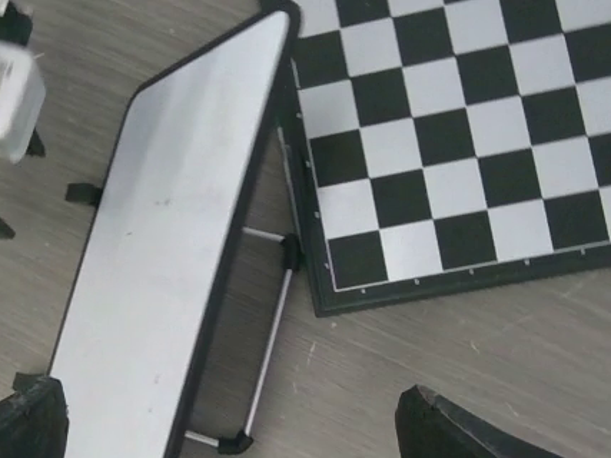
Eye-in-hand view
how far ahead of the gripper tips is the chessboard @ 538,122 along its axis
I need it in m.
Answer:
About 0.279 metres.
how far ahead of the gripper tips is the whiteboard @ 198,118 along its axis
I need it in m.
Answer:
About 0.199 metres.
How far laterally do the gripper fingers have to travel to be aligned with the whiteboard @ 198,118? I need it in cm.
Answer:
Left 1.9 centimetres.
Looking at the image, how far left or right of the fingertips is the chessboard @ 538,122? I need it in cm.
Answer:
Right 19.9 centimetres.
